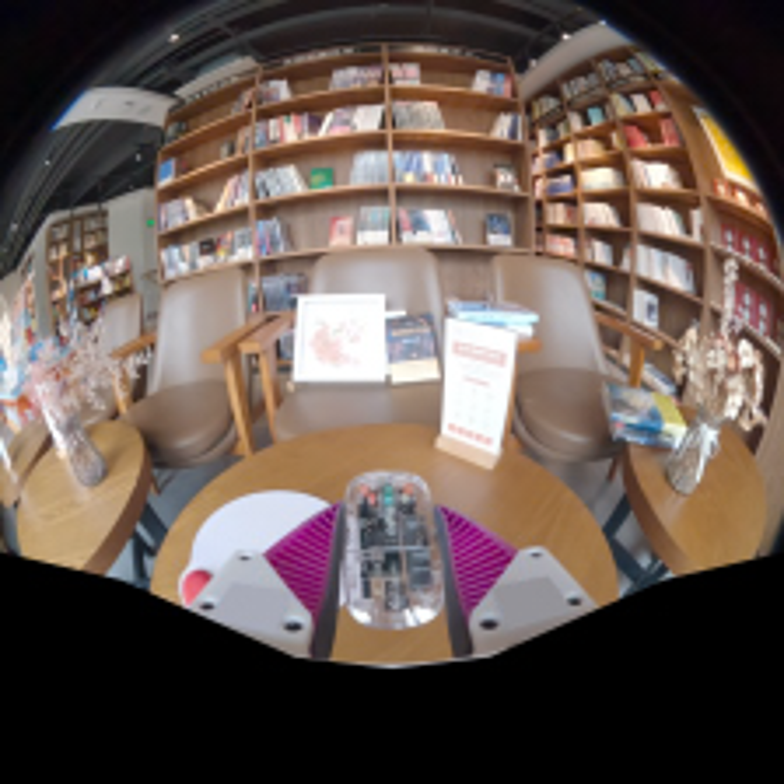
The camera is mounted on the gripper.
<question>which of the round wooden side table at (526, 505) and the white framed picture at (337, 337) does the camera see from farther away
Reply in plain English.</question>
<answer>The more distant is the white framed picture.</answer>
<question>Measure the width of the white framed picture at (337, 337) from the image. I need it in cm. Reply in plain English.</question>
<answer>29.1cm or so.</answer>
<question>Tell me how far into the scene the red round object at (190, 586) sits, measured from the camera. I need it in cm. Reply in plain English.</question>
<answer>About 24.3cm from the camera.</answer>
